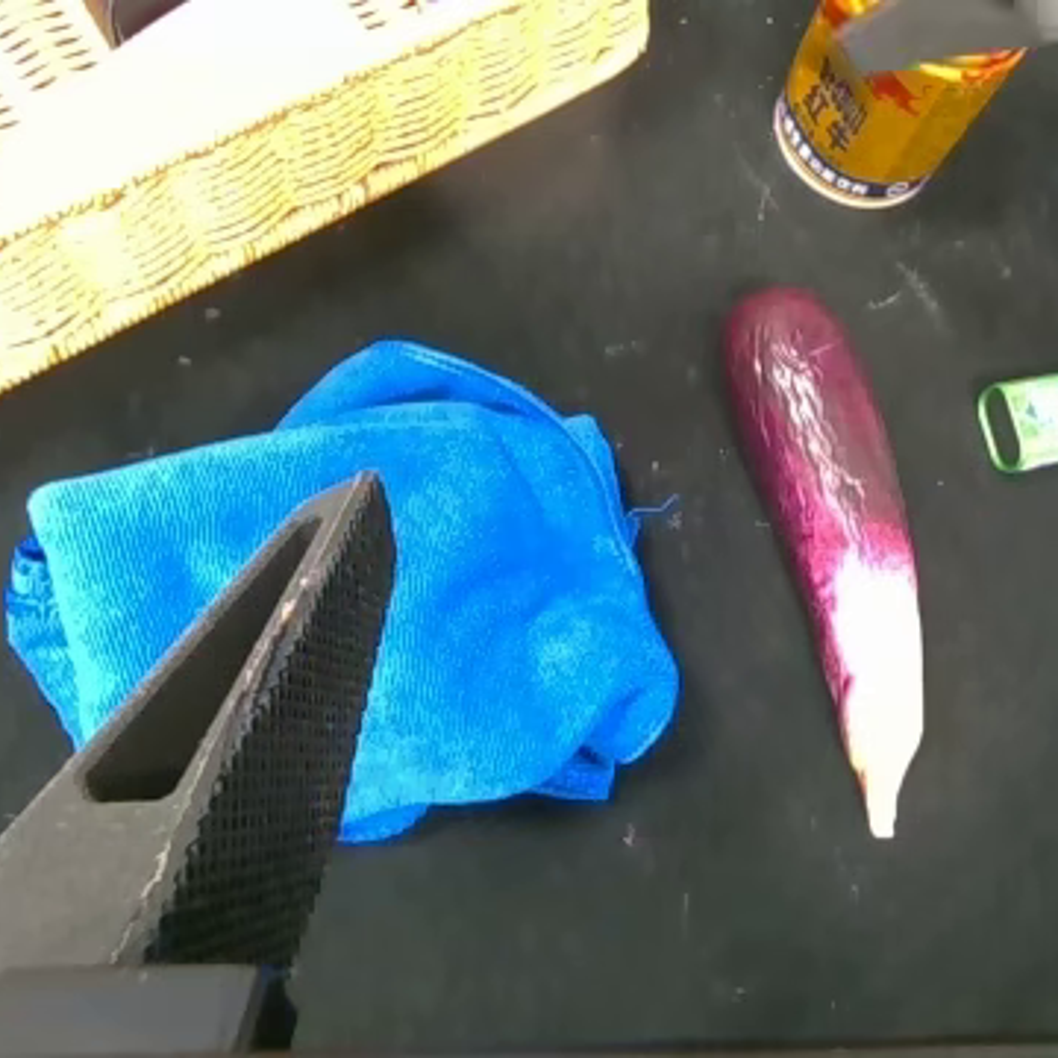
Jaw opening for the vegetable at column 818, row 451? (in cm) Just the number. 3.4
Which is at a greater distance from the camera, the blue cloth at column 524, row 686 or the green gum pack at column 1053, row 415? green gum pack
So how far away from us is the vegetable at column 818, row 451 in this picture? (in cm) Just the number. 28.7
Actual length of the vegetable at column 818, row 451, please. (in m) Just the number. 0.149
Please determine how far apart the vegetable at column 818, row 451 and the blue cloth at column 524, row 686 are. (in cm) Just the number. 11.3
